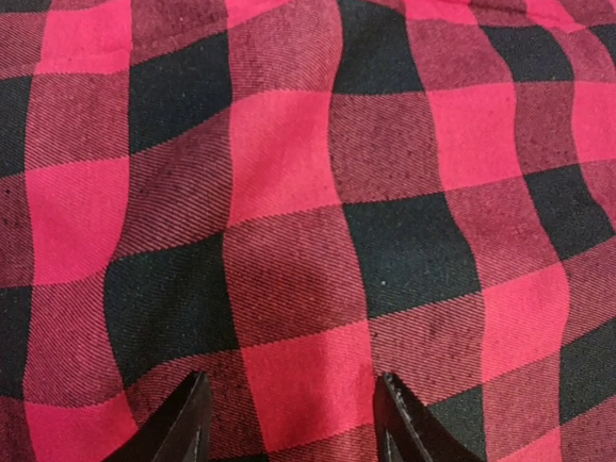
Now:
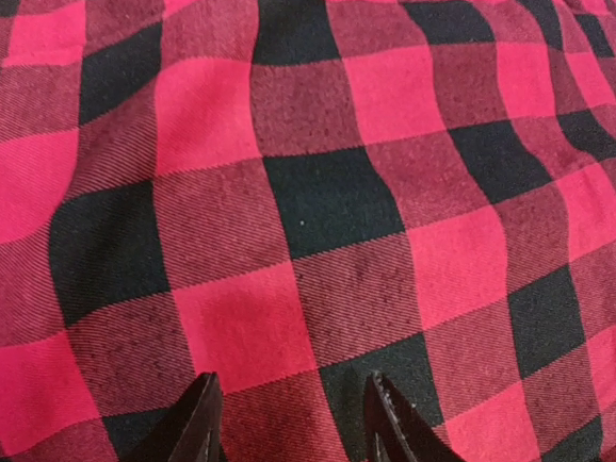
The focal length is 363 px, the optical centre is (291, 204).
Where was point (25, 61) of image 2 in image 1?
[61, 68]
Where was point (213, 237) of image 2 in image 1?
[289, 295]
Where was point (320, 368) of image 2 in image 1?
hidden
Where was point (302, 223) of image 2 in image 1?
[383, 282]
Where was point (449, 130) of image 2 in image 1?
[524, 175]
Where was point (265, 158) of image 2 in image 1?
[345, 205]
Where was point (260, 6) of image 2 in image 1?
[344, 27]
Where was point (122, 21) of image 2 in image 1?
[175, 25]
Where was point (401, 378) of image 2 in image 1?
[455, 427]
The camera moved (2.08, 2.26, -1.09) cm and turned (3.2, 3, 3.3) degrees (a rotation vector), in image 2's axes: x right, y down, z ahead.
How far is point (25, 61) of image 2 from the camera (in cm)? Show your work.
Match in image 1: (61, 68)
Lens distortion: too large to triangulate
Depth by eye ≈ 12.2 cm
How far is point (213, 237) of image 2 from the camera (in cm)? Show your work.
Match in image 1: (289, 295)
Lens distortion: small
Without the rotation = (289, 295) rotated by (-3.2, -3, -3.3) degrees = (276, 318)
Disparity in y = 318 - 237 = 81 px
Pixels from centre = 318 - 204 = 114 px
Depth = (focal length × move down - pixels from centre × move ahead) / disparity = (363 × 2.26 - 114 × (-1.09)) / 81 = (820.38 - (-124.26)) / 81 = 944.64 / 81 = 11.7 cm
